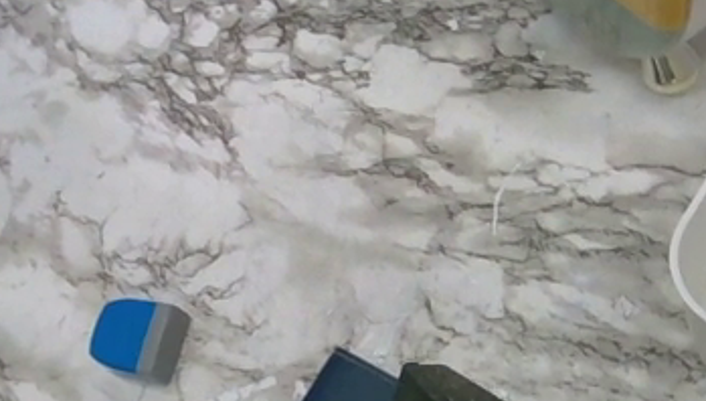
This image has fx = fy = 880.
1. Does pixel [581, 65] appear deeper in the image than pixel [636, 347]?
1. Yes
2. No
1.
2. Please report the distance between the lens and pixel [593, 114].
1. 93.3 centimeters
2. 46.4 centimeters
2.
3. Depth of pixel [150, 110] from the viewer?
1. 31.7 centimeters
2. 105.6 centimeters
3. 57.9 centimeters
4. 192.7 centimeters
3.
4. Looking at this photo, what's the depth of pixel [516, 239]?
1. 27.4 centimeters
2. 44.8 centimeters
2.
5. At what distance from the camera does pixel [203, 217] appear?
1. 75.3 centimeters
2. 52.3 centimeters
2.
6. How far is it from pixel [593, 114] over to pixel [203, 217]?
1. 22.1 centimeters
2. 104.9 centimeters
3. 10.2 centimeters
4. 48.2 centimeters
1.
